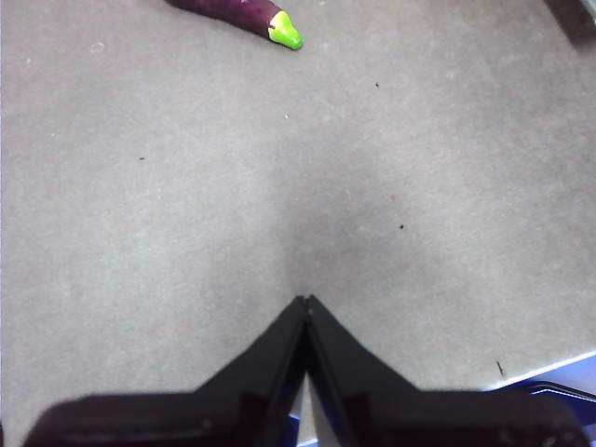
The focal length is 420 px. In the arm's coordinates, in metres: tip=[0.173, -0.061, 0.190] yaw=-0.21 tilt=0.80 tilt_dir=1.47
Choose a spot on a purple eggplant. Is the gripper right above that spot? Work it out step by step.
Purple eggplant: at (262, 18)
Where the gripper would land: (338, 381)
Offset right in the picture ≈ -0.055 m
Offset up in the picture ≈ 0.309 m
Picture right, in the arm's axes = (cos(yaw), sin(yaw)) = (cos(-0.21), sin(-0.21)) = (0.978, -0.208)
Picture up, in the arm's axes = (-sin(yaw), cos(yaw)) = (0.208, 0.978)
Move = offset right · picture right + offset up · picture up = -0.055 · (0.978, -0.208) + 0.309 · (0.208, 0.978) = (0.010, 0.314) m
Goal = tip + move = (0.173, -0.061) + (0.010, 0.314) = (0.183, 0.253) m
Length of the move = √(0.010² + 0.314²) = 0.314 m
Lined up (within 0.02 m)? 0.314 ≥ 0.02, so no
